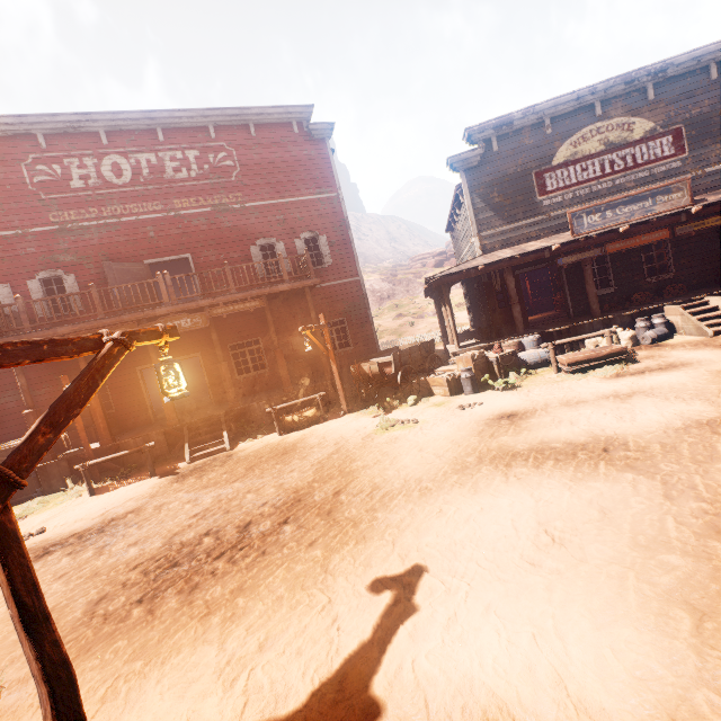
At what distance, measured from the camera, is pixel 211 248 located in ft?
49.7

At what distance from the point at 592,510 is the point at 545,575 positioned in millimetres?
1174

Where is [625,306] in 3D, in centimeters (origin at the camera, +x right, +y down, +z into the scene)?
(970, -196, 1318)

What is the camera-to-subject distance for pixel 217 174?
15.3 metres

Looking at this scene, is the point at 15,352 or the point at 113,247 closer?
the point at 15,352

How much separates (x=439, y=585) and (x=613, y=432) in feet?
13.8

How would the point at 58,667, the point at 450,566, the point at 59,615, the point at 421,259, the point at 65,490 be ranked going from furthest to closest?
the point at 421,259 → the point at 65,490 → the point at 59,615 → the point at 450,566 → the point at 58,667

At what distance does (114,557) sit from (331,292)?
42.7 feet

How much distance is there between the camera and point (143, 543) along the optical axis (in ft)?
19.9

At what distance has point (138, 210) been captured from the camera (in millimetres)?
14297

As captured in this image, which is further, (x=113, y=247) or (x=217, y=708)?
(x=113, y=247)

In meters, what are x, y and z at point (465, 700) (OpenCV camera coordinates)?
(0.71, 2.29, 2.43)

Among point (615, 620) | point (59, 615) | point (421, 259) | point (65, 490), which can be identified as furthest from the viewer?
point (421, 259)

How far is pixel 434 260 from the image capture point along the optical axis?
199 ft

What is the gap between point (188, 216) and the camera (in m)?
14.9

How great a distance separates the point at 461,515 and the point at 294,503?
9.59 feet

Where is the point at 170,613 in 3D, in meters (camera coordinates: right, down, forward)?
(-2.16, 2.87, 4.09)

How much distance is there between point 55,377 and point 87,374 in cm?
1414

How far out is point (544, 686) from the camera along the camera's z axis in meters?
2.39

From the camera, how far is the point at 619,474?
4.62 meters

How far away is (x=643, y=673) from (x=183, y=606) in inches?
171

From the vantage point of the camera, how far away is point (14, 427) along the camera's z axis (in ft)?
42.7

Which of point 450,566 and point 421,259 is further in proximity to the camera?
point 421,259
